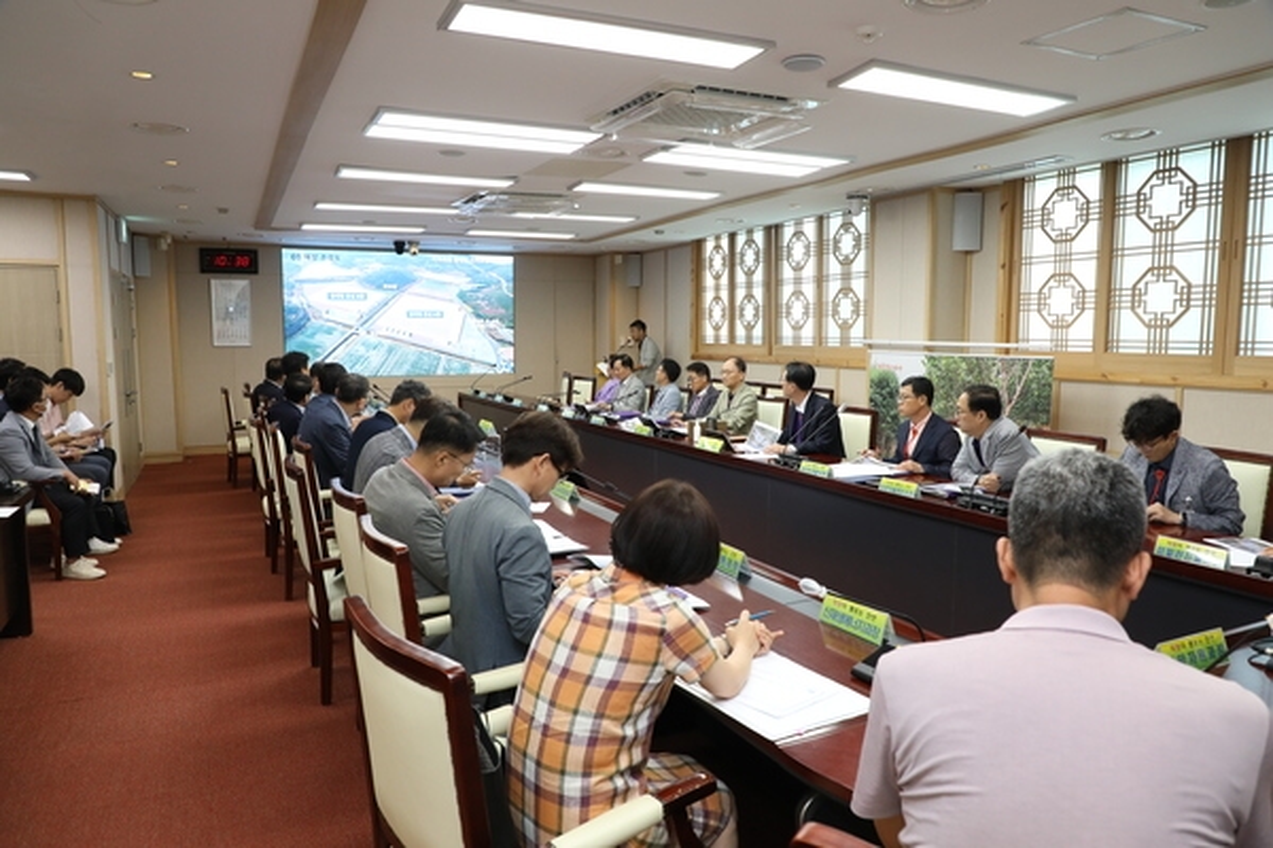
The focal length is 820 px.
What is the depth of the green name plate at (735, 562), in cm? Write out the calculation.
Opposite edges: (733, 546), (733, 579)
Real size: about 9.3 cm
Size in the image = 579 - 546 = 33 px
Depth = focal length * real size / size in the image = 820 * 9.3 / 33 = 231.1 cm
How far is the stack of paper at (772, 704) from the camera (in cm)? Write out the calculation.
Opposite edges: (675, 682), (869, 705)
Real size: about 35.9 cm
Size in the image = sqrt((869 - 675)^2 + (705 - 682)^2) = 195 px
Depth = focal length * real size / size in the image = 820 * 35.9 / 195 = 151.0 cm
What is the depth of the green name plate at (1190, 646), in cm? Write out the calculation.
Opposite edges: (1155, 650), (1224, 633)
Real size: about 14.2 cm
Size in the image = sqrt((1224 - 1155)^2 + (650 - 633)^2) = 71 px
Depth = focal length * real size / size in the image = 820 * 14.2 / 71 = 164.0 cm
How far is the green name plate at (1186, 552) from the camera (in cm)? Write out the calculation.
Opposite edges: (1154, 543), (1228, 560)
Real size: about 20.9 cm
Size in the image = sqrt((1228 - 1154)^2 + (560 - 543)^2) = 76 px
Depth = focal length * real size / size in the image = 820 * 20.9 / 76 = 225.5 cm
